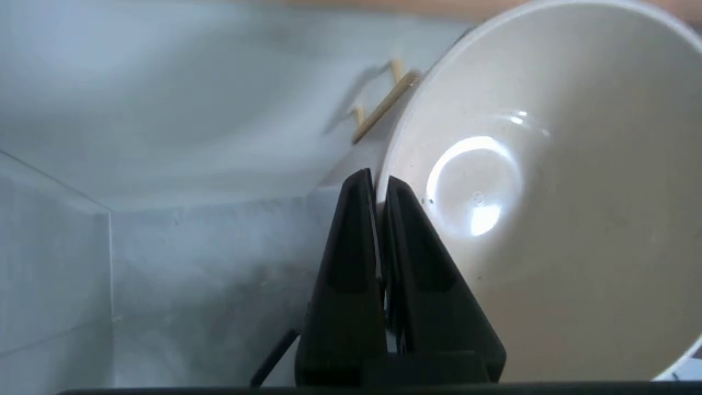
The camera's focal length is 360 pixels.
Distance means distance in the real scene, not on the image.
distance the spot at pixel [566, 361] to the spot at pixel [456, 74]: 0.120 meters
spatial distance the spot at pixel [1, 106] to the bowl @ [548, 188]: 0.346 meters
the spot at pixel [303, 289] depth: 0.930 meters
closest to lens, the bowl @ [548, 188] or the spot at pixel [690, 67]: The spot at pixel [690, 67]
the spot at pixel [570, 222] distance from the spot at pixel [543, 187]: 0.020 meters
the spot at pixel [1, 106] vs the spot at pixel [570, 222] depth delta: 0.078 meters
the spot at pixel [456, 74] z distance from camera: 0.124 meters
